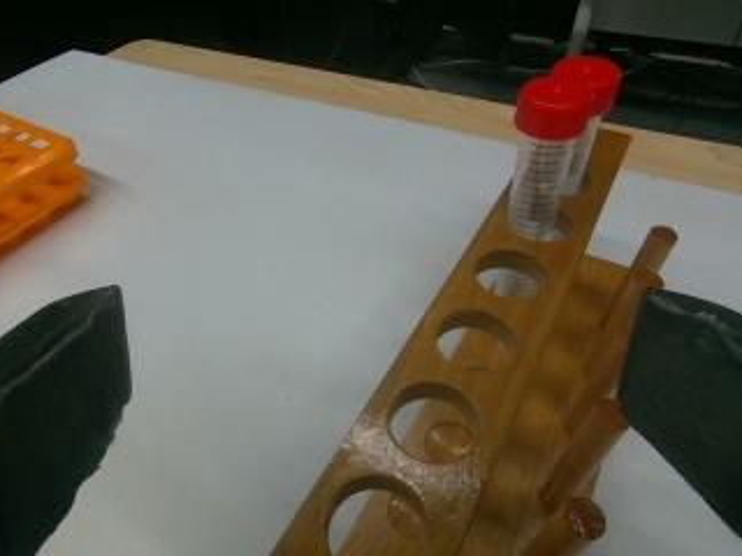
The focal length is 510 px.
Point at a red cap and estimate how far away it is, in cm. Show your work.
Pixel: (553, 114)
Endpoints: (517, 103), (590, 115)
Size in pixels = √((590 − 517)² + (115 − 103)²) = 74 px
True size ≈ 2.1 cm
Distance = focal length × true size ÷ size in pixels = 510 × 2.1 ÷ 74 = 14.5 cm
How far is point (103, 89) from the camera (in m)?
0.495
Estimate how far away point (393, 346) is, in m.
0.249
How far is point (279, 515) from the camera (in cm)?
19.7
